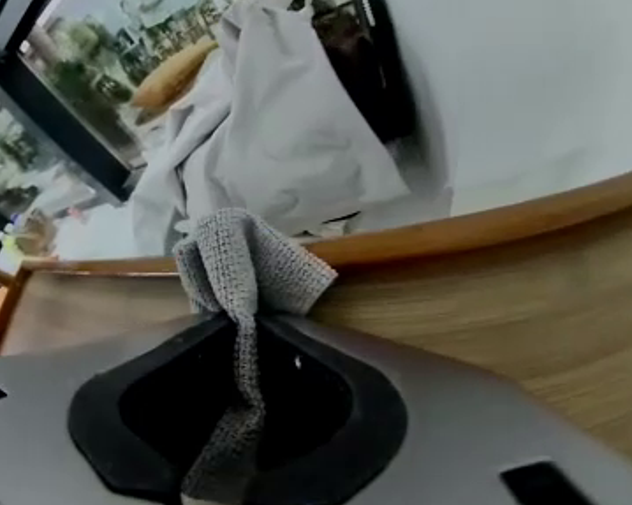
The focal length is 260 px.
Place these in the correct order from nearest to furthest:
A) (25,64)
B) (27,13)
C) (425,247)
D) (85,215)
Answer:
(425,247)
(27,13)
(25,64)
(85,215)

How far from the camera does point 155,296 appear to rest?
0.465ft

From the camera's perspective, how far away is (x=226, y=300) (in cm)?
10.2

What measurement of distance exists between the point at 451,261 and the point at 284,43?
25.6 cm

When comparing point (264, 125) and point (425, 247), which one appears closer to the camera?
point (425, 247)

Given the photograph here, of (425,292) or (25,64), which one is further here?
(25,64)

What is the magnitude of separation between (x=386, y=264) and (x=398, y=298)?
13 mm

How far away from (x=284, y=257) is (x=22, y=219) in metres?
1.44

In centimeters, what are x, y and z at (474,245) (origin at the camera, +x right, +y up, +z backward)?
(5.6, 0.0, -9.4)

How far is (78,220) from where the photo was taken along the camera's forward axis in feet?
2.71

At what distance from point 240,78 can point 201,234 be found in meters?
0.21

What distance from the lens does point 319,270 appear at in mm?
118

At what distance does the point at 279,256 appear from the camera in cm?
11.3

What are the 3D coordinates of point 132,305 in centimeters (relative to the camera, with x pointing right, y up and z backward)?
(-11.1, -3.9, -14.5)

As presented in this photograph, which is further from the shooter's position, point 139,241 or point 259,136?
point 139,241

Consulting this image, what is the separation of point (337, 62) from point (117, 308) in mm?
403

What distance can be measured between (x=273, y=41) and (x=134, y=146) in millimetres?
837

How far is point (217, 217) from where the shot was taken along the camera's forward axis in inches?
4.13

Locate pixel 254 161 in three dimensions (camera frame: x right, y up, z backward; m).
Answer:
(-0.061, 0.094, -0.258)

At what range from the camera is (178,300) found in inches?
5.32

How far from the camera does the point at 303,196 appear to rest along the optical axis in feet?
0.87

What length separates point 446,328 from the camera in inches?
3.70

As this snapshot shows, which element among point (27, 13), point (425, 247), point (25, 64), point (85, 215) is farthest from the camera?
point (85, 215)
